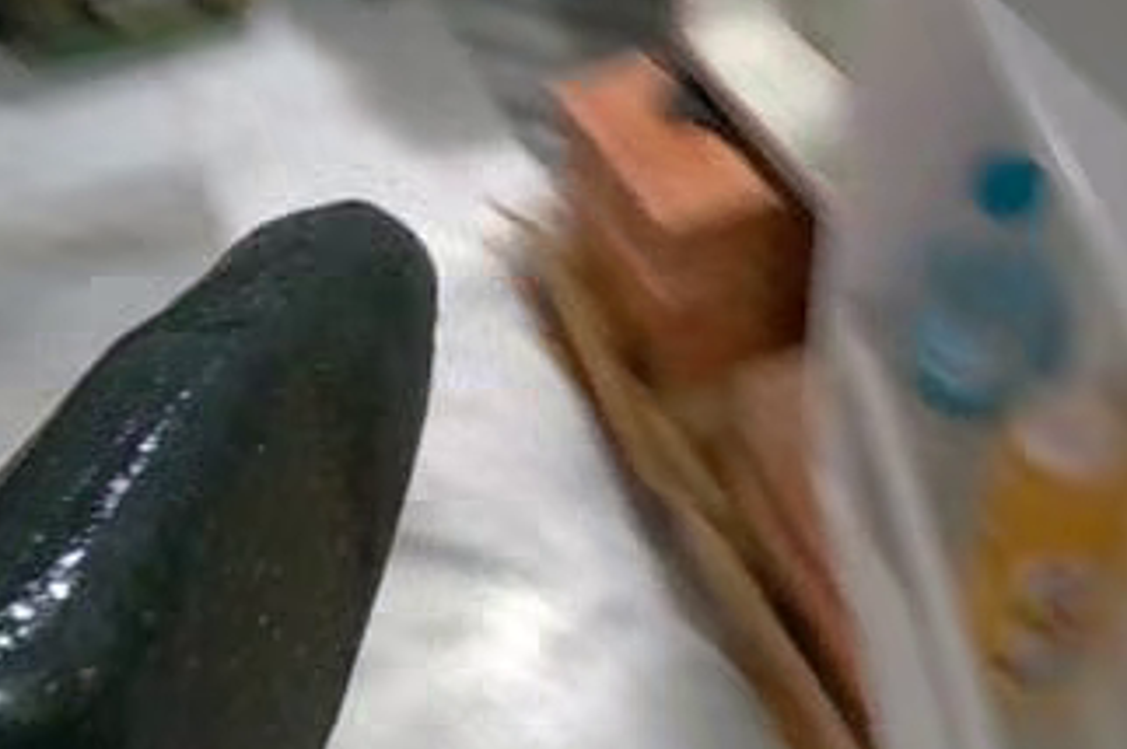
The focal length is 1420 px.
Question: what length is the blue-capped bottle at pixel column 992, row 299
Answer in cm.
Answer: 10.6 centimetres

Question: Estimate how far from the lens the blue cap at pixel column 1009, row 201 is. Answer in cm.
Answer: 53.9 centimetres

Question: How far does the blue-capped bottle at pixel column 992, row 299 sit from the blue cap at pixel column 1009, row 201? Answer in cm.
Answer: 4.4 centimetres

